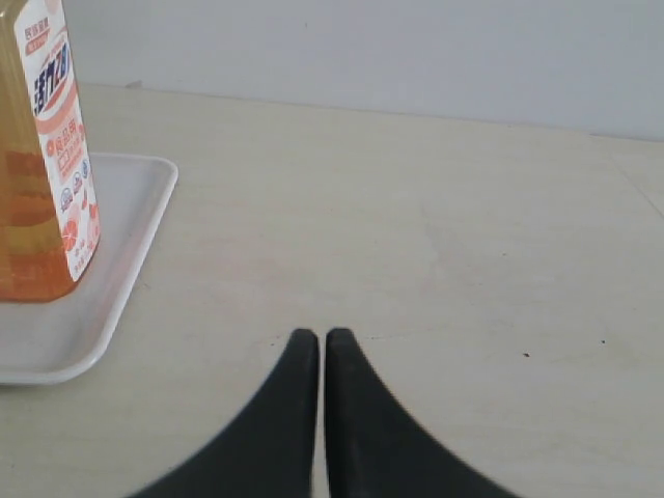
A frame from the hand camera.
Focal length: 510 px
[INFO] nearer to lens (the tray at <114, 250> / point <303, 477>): point <303, 477>
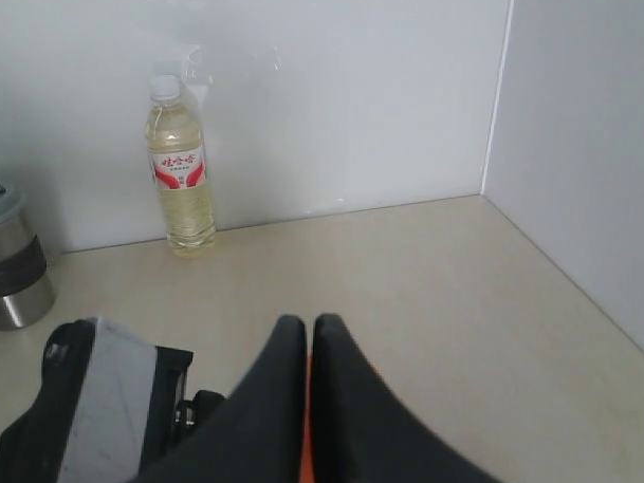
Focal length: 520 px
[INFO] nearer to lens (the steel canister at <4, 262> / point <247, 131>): the steel canister at <4, 262>
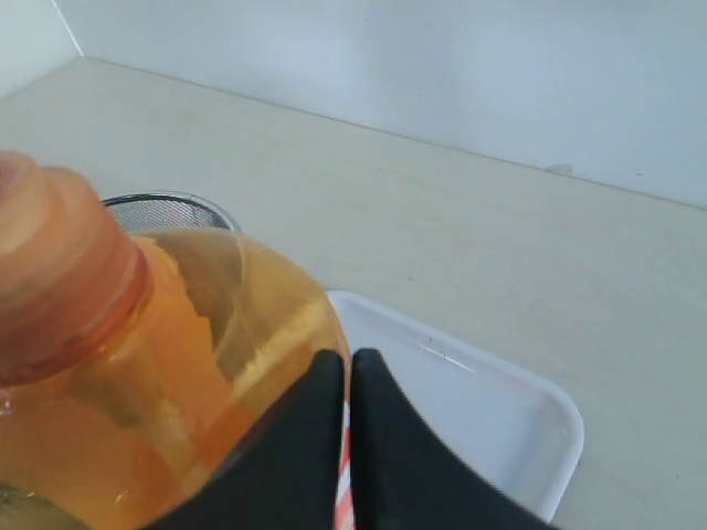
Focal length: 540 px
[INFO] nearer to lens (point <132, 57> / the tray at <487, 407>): the tray at <487, 407>
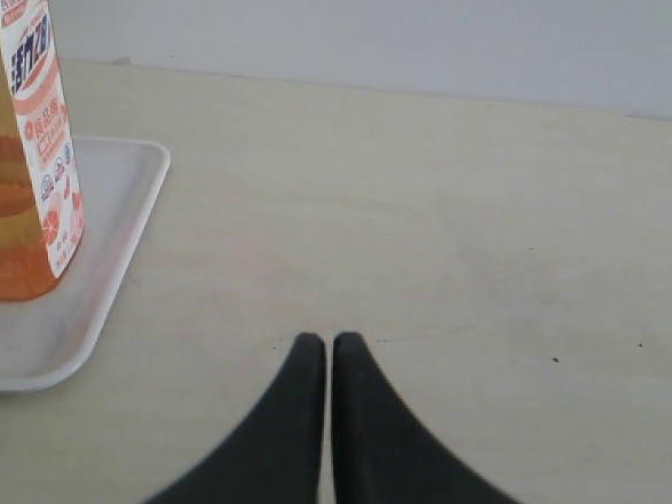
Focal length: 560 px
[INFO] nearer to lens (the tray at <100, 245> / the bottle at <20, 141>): the bottle
